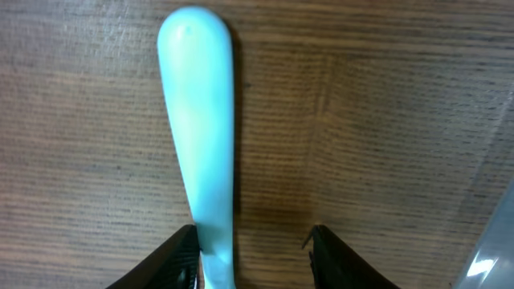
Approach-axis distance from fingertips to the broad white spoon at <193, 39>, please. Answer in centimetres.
Estimated 1.1 cm.
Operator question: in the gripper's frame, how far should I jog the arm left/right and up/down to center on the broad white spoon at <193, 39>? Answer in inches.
Move 0.7 in left and 2.6 in up.
